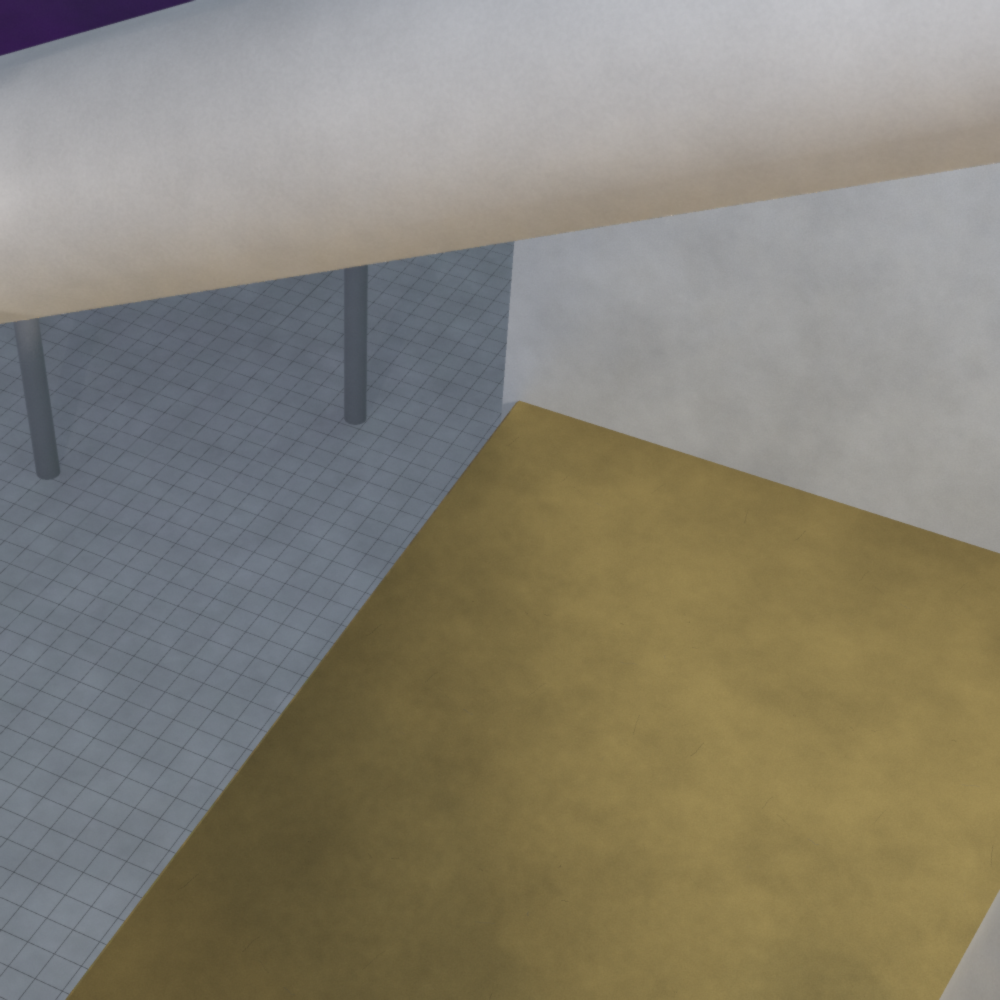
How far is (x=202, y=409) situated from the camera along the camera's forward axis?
2139 mm

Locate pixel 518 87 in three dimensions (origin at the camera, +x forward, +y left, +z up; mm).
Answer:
(307, -3, 74)

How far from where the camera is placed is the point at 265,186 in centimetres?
34.3

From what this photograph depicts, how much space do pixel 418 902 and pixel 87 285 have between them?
49.8 cm

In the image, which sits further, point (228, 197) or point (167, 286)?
point (167, 286)

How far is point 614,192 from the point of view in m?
0.315

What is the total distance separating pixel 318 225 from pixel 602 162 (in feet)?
0.221

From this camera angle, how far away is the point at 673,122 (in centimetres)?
29.6

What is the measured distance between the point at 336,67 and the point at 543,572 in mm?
691

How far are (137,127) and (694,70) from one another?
4.99 inches

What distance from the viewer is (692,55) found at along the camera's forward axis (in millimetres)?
289

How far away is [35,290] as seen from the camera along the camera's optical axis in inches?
15.59

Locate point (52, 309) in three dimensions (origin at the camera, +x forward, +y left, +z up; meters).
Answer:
(0.408, 0.107, 0.046)

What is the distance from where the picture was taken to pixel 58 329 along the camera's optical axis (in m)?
2.251

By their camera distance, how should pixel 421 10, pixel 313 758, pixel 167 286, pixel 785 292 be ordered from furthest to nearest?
pixel 785 292
pixel 313 758
pixel 167 286
pixel 421 10

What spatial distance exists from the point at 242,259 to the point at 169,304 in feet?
6.546

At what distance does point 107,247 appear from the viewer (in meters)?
0.374

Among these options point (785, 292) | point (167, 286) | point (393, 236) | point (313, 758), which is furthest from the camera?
point (785, 292)

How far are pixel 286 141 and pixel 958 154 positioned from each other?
12.9 centimetres

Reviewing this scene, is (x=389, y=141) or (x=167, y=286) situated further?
(x=167, y=286)

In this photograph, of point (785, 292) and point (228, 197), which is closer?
point (228, 197)

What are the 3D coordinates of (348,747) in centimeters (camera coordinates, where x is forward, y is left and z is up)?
(89.3, 7.9, -13.0)

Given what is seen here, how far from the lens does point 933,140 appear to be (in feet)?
0.930
